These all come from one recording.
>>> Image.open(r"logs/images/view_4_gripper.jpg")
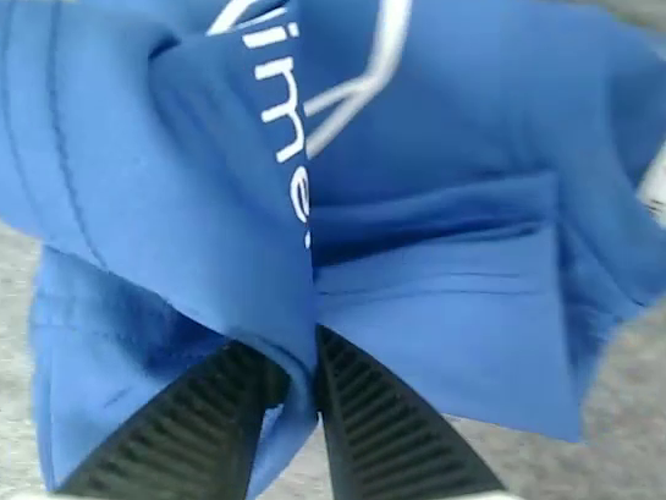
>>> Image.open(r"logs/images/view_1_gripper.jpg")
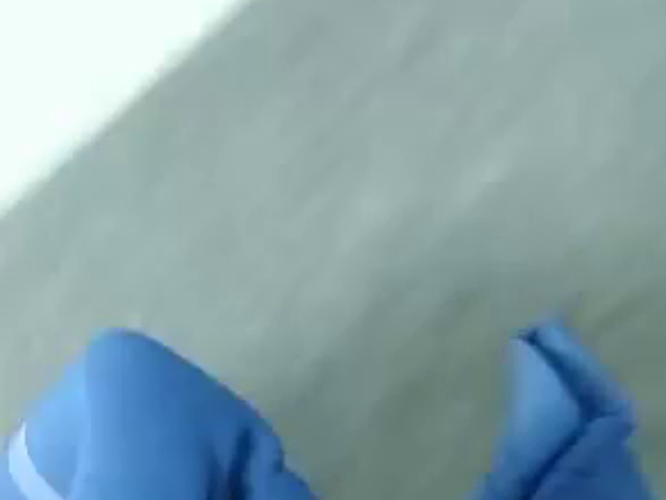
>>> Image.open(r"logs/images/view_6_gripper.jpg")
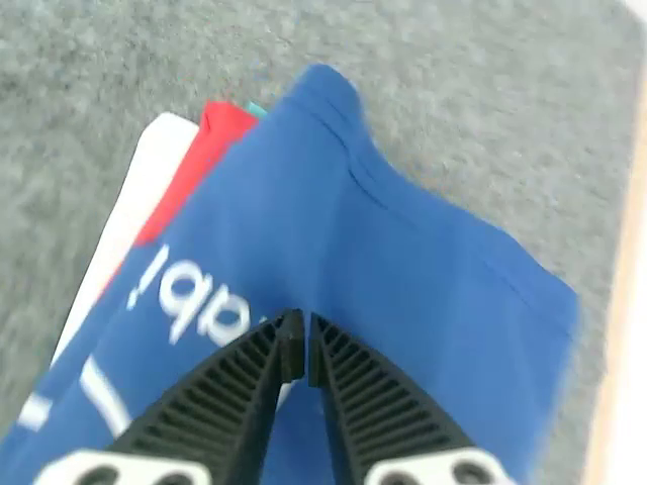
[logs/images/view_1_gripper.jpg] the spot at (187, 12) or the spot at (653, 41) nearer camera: spot at (653, 41)
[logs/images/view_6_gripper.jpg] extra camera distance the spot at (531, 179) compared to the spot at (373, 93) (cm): 7.1
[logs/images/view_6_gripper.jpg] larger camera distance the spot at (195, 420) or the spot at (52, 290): spot at (52, 290)
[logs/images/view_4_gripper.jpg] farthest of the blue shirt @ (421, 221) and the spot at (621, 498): spot at (621, 498)
